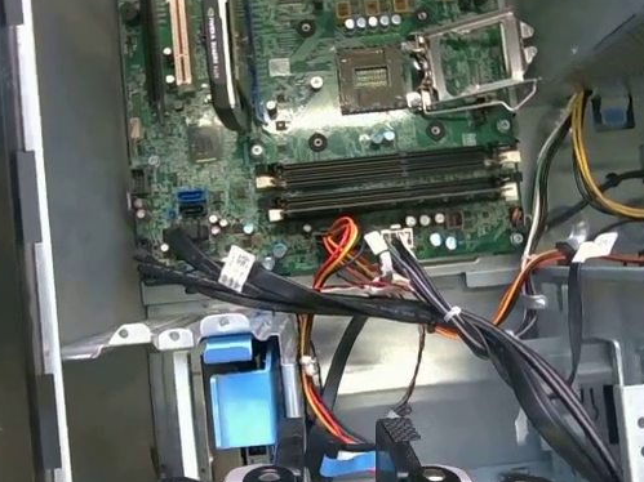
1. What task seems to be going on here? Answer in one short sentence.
A desktop computer seems to be being assembled or taken apart.
2. how far apart pixel column 274, row 410 and the motherboard at column 377, row 72
A rough figure will do.
The distance separating pixel column 274, row 410 and the motherboard at column 377, row 72 is roughly 227 mm.
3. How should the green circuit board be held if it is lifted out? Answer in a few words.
By its edges, avoiding the components
4. I'd like the distance from the camera to the motherboard at column 377, row 72. A rough figure will do.
Seen from the camera, the motherboard at column 377, row 72 lies at a depth of 327 mm.
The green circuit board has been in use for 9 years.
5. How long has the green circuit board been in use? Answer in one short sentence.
The green circuit board has been in use for 9 years.
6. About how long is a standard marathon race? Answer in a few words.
About 42 kilometres
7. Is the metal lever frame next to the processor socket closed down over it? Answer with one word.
No
8. what is distance between pixel column 522, row 154 and pixel column 498, row 172
A rough figure will do.
A string stretched from pixel column 522, row 154 to pixel column 498, row 172 would measure 31 mm.
9. Could you work out the distance between pixel column 376, row 361 and pixel column 225, row 5? A rough figure will do.
The vector from pixel column 376, row 361 to pixel column 225, row 5 has a length of 230 mm.
